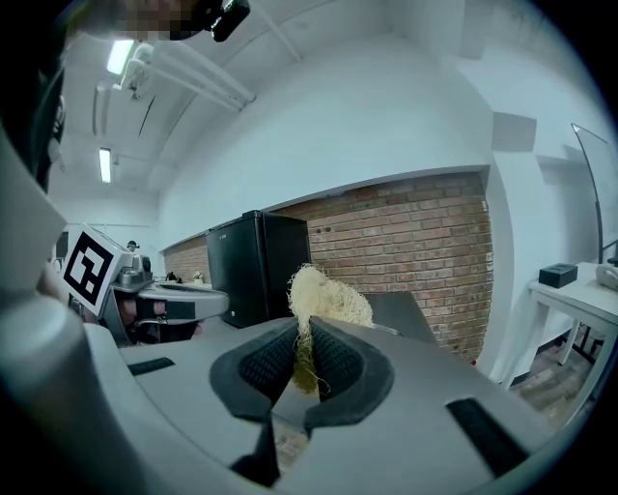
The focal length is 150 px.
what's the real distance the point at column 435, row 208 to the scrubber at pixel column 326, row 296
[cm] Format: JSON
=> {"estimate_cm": 97.4}
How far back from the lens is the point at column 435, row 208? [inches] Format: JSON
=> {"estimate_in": 26.8}
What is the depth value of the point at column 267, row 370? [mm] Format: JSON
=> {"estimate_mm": 68}
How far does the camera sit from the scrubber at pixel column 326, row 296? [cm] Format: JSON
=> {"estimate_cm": 11.2}
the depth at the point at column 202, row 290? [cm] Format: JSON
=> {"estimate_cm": 16.3}
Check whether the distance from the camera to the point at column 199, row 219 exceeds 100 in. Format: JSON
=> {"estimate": false}
